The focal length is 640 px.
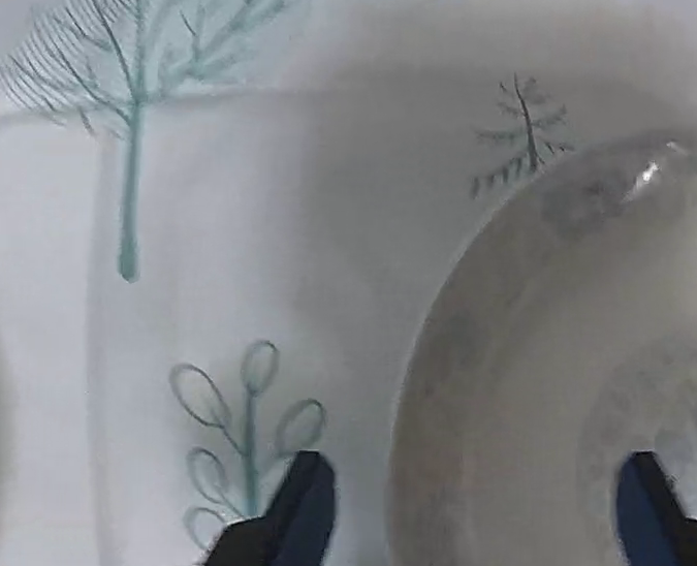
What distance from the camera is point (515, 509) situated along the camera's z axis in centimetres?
14.4

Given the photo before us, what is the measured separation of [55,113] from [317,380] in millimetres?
110

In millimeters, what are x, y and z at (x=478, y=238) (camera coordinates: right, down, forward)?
(27, -9, 131)

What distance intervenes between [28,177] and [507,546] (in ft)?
0.529

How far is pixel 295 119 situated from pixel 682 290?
0.383ft

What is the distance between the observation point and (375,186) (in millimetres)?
167

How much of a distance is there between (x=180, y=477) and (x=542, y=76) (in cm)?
15.1

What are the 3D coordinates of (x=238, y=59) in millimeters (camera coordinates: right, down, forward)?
(-34, -65, 176)

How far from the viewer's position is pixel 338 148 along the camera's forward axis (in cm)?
16.9

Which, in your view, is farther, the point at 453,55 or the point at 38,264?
the point at 453,55

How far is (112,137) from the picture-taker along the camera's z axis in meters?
0.168

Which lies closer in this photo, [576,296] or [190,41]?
[576,296]

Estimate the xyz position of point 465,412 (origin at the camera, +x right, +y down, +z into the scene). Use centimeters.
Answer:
(2.6, 3.0, 14.3)

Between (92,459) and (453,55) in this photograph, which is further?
(453,55)

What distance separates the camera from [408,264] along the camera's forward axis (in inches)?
6.33

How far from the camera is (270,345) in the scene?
15.3 cm

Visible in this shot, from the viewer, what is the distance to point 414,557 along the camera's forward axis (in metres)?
0.115

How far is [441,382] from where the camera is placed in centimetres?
13.2

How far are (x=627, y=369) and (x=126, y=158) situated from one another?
146 millimetres

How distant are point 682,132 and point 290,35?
115 millimetres

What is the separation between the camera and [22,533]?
0.449 ft
